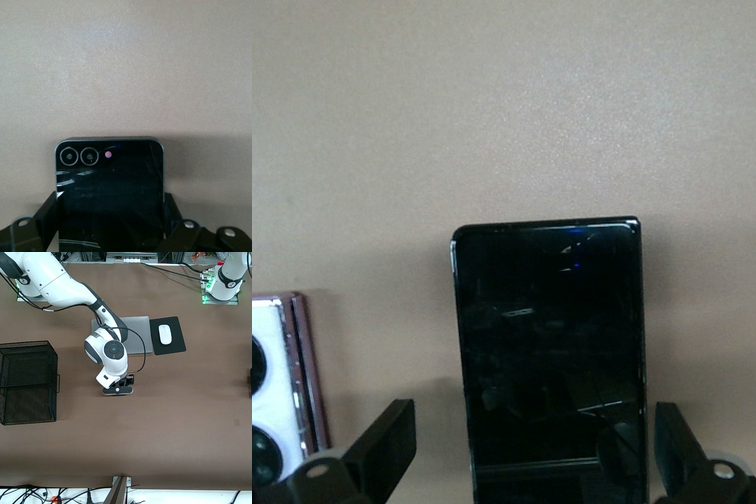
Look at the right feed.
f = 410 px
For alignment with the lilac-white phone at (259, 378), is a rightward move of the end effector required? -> nope
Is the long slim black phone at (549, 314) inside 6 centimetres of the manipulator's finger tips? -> yep
